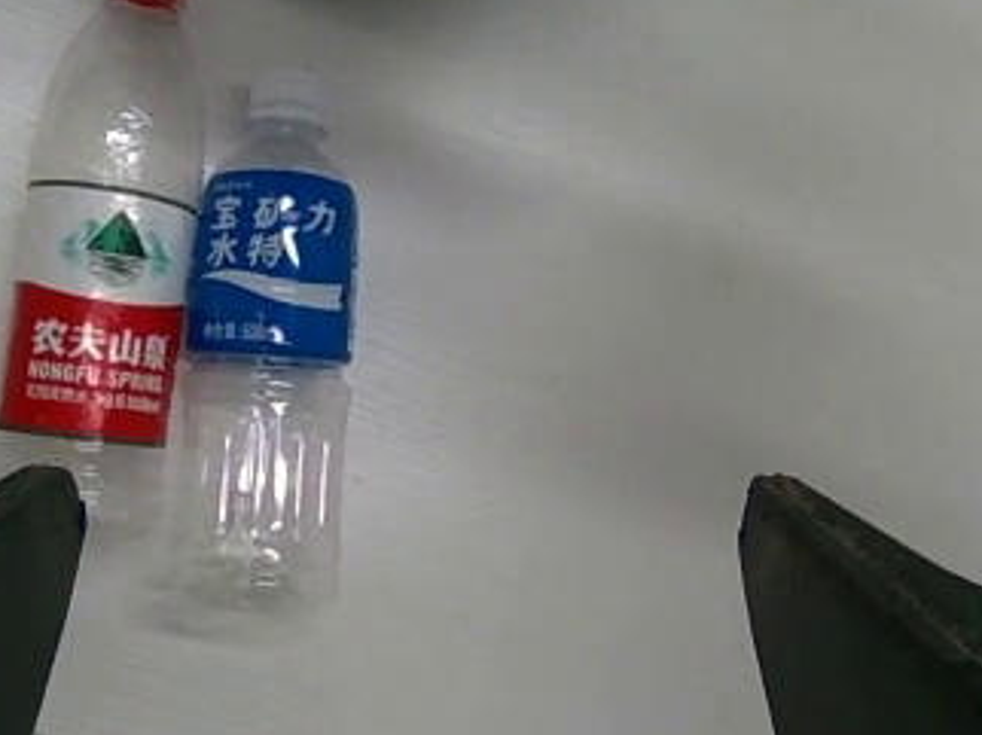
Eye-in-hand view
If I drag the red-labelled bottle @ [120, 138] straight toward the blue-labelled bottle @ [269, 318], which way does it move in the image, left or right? right
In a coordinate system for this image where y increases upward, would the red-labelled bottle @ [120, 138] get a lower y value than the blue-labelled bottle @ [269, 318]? no
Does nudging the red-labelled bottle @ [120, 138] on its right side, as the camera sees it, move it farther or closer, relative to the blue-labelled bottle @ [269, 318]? farther
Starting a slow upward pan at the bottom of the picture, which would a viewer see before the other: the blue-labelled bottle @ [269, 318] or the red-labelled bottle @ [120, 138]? the blue-labelled bottle
